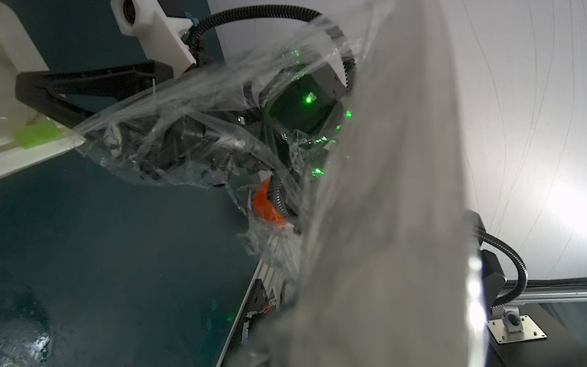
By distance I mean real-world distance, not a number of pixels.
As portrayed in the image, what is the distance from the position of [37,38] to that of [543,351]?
99.6 cm

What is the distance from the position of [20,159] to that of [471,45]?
67.2 centimetres

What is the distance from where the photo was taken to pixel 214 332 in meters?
0.501

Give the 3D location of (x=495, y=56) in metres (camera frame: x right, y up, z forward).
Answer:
(0.396, 0.233, 0.561)

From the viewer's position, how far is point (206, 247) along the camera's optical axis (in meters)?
0.501

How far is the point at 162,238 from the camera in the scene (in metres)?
0.409

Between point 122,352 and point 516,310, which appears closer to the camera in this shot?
point 122,352

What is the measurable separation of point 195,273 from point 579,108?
2.523 ft

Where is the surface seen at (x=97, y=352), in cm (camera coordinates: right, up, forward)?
(-18.6, -15.1, 31.4)

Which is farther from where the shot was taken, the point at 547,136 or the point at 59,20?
the point at 547,136

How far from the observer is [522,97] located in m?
0.579

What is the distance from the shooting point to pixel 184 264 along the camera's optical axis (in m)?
0.446

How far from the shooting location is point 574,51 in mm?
530

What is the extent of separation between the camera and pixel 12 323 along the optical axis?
251 millimetres

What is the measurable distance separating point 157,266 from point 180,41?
26.7cm

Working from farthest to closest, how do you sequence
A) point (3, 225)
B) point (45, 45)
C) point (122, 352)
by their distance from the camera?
point (122, 352)
point (45, 45)
point (3, 225)

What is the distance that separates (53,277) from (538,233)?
0.882 m

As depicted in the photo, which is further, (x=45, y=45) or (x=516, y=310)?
(x=516, y=310)

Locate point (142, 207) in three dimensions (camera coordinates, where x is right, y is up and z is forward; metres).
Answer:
(-0.179, -0.026, 0.382)

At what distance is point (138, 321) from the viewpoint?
0.363m

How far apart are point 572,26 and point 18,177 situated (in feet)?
2.694

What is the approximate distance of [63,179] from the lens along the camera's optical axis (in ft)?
0.970

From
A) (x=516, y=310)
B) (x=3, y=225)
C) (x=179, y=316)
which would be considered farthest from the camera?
(x=516, y=310)
